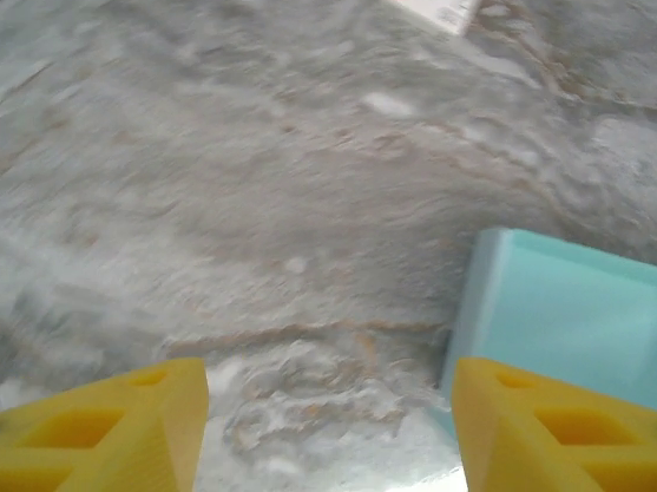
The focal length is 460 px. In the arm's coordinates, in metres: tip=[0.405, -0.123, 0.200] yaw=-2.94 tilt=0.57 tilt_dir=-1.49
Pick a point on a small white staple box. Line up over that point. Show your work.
Small white staple box: at (437, 2)
Going straight down, the gripper lands at: (306, 306)
Error right in the image: about 0.078 m
Error up in the image: about 0.183 m
Image right, in the arm's axes = (cos(yaw), sin(yaw)) = (cos(-2.94), sin(-2.94)) = (-0.980, -0.200)
Image up, in the arm's axes = (-sin(yaw), cos(yaw)) = (0.200, -0.980)
Move = error right * image right + error up * image up = 0.078 * (-0.980, -0.200) + 0.183 * (0.200, -0.980) = (-0.040, -0.195) m
Target = tip + move = (0.405, -0.123) + (-0.040, -0.195) = (0.365, -0.318) m
Distance to move = sqrt((-0.040)^2 + (-0.195)^2) = 0.199 m
Lined up already (within 0.02 m)? 0.199 >= 0.02, so no
